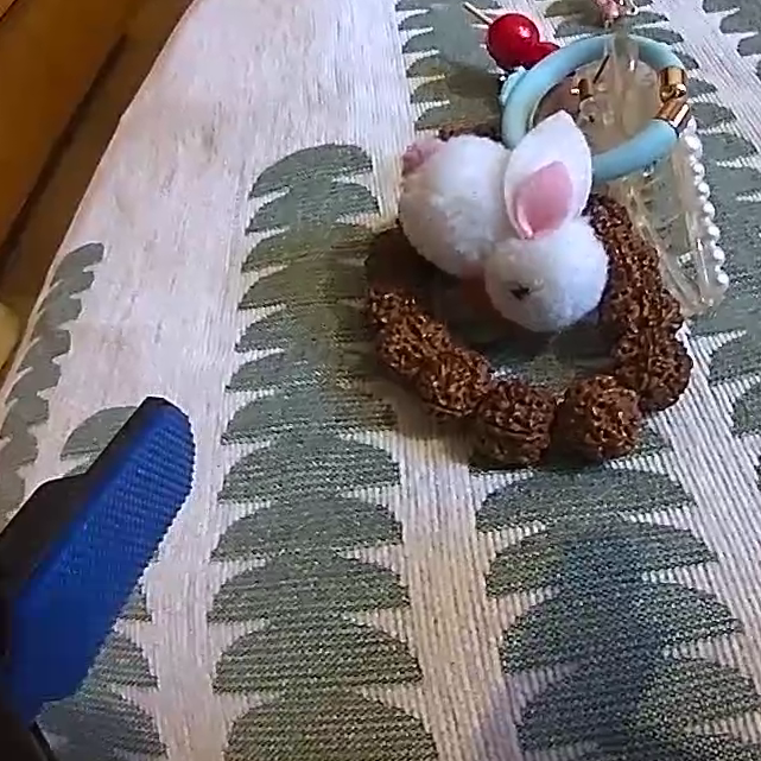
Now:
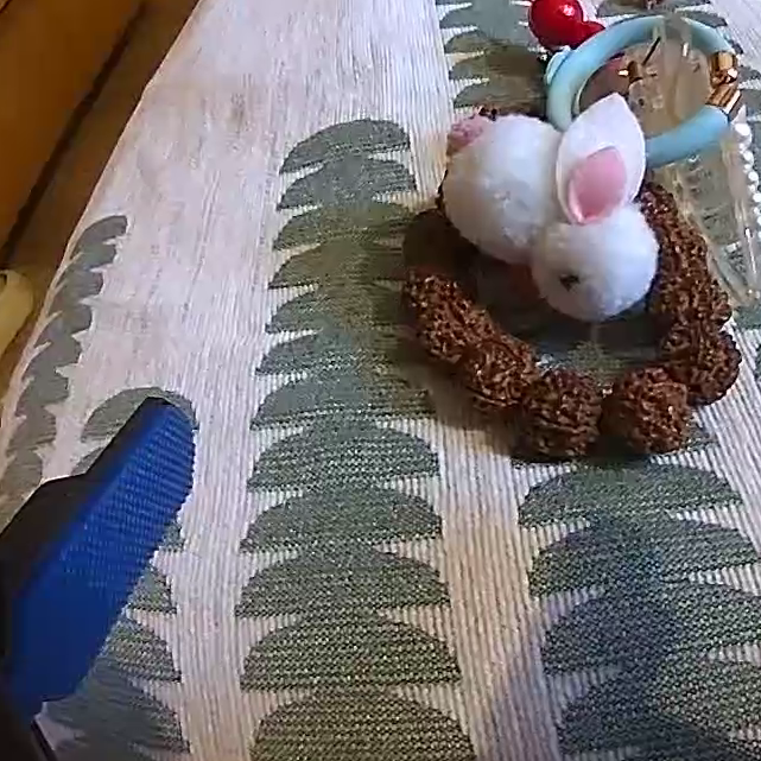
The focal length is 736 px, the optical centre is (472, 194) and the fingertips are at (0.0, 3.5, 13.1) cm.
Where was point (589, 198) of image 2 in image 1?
[536, 213]
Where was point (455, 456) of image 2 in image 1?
[415, 465]
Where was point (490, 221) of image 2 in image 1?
[443, 238]
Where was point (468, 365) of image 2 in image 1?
[424, 376]
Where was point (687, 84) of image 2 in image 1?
[638, 100]
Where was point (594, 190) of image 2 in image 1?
[540, 205]
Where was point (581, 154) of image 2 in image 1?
[528, 171]
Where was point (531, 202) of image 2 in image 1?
[481, 218]
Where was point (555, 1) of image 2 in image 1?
[511, 23]
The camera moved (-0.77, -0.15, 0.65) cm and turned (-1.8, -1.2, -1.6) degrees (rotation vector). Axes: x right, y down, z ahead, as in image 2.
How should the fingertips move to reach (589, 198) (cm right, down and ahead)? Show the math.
In image 1: (536, 213)
Lens distortion: small
Without the rotation = (536, 213) rotated by (1.8, 1.2, 1.6) degrees = (551, 192)
Parallax in x = 551 - 589 = -38 px
Pixels from centre = 551 - 472 = 79 px
Depth = (focal length × move right - pixels from centre × move ahead) / parallax = (736 × (-0.77) - 79 × 0.65) / (-38) = (-566.72 - 51.35) / (-38) = -618.07 / (-38) = 16.3 cm
Right of the camera = (x - centre x) × depth / focal length = (589 - 472) × 16.3 / 736 = 2.6 cm
Down from the camera = (y - centre y) × depth / focal length = (198 - 194) × 16.3 / 736 = 0.1 cm
Offset = (right, down, depth) - fingertips = (2.6, 0.1, 16.3) - (0.0, 3.5, 13.1) = (2.6, -3.4, 3.2) cm
Between the fingers? no
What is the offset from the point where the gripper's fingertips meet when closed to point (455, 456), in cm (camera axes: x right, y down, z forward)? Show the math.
In image 1: (415, 465)
Lens distortion: too large to triangulate
Depth by eye ≈ 16.0 cm
Right of the camera ≈ -0.4 cm
Down from the camera ≈ 6.0 cm
Offset = (right, down, depth) - fingertips = (-0.4, 6.0, 16.0) - (0.0, 3.5, 13.1) = (-0.4, 2.5, 2.9) cm
Between the fingers? no
